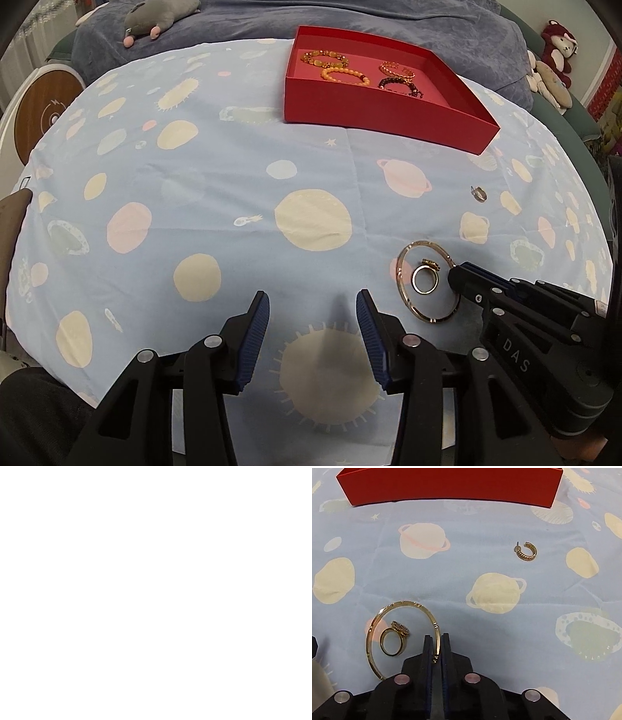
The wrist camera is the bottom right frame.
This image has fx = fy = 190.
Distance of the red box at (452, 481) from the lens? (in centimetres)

16.5 centimetres

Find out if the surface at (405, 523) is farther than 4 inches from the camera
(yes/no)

Yes

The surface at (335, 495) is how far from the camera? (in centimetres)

21.3 centimetres

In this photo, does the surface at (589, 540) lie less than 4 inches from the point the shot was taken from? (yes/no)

No

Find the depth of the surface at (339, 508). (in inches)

7.7 inches

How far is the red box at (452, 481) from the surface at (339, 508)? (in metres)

0.157 metres

